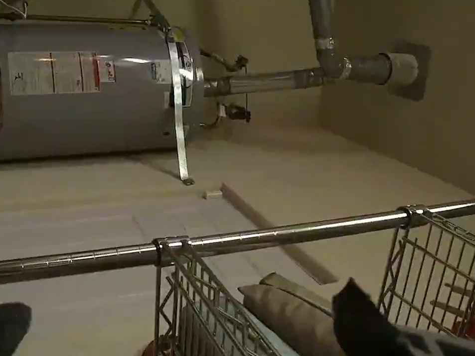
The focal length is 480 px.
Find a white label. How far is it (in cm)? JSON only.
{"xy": [70, 71], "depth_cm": 205.0}
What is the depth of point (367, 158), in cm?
264.3
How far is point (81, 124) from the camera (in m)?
2.150
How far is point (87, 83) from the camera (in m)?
2.084
